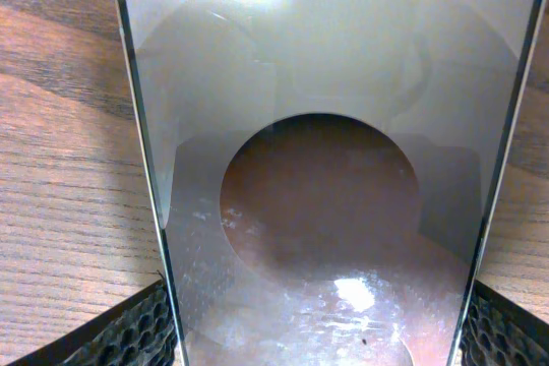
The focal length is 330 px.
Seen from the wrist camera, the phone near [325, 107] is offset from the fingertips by 0.4 cm right.
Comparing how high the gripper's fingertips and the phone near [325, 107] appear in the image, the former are lower.
